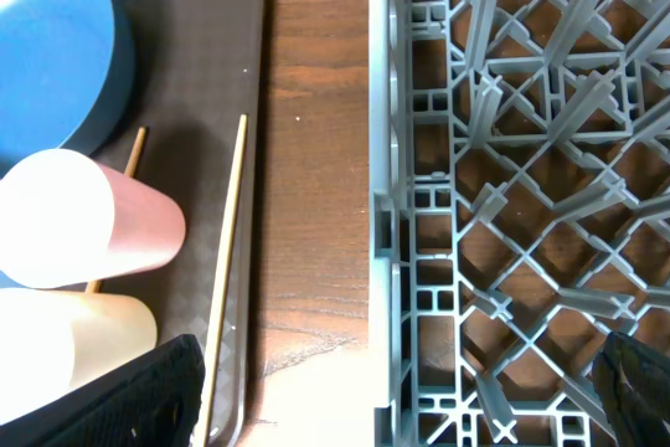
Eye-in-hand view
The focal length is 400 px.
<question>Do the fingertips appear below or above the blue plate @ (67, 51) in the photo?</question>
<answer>below</answer>
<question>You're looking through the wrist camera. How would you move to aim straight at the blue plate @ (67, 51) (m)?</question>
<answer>0.270 meters left and 0.062 meters up</answer>
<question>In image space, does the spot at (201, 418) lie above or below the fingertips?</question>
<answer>below</answer>
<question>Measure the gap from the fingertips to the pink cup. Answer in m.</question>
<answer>0.201 meters</answer>
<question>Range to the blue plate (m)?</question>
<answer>0.328 meters</answer>
